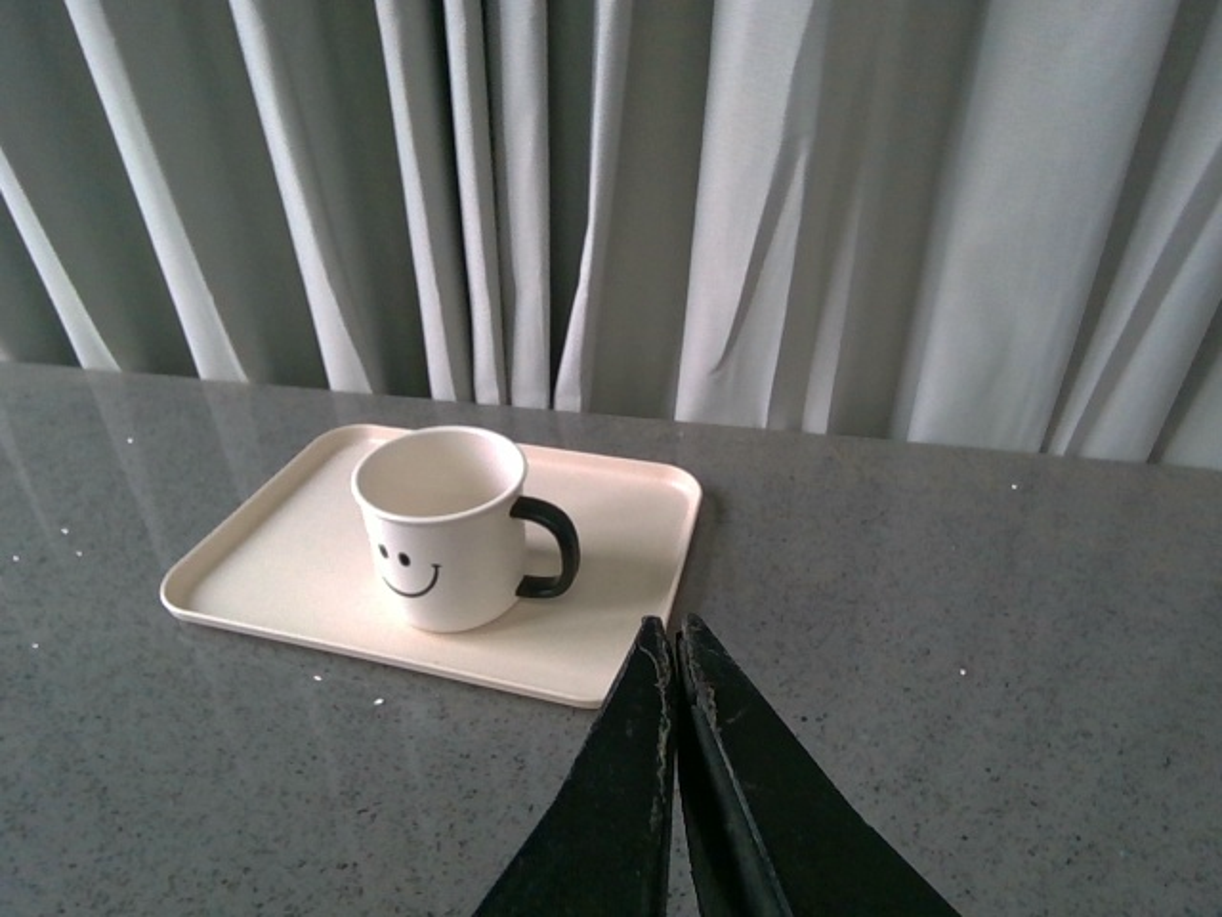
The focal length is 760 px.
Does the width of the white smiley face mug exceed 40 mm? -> Yes
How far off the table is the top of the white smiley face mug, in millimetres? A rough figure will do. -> 89
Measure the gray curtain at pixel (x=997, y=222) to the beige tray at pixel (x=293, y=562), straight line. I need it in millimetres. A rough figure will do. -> 512
